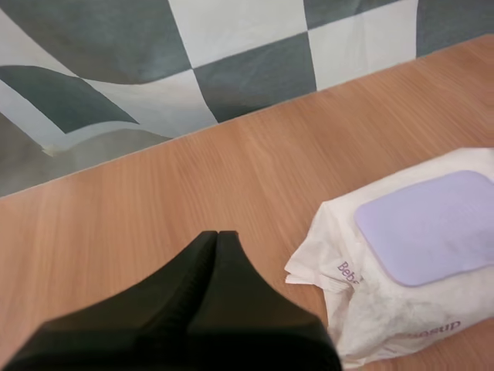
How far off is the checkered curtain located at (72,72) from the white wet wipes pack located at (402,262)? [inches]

15.5

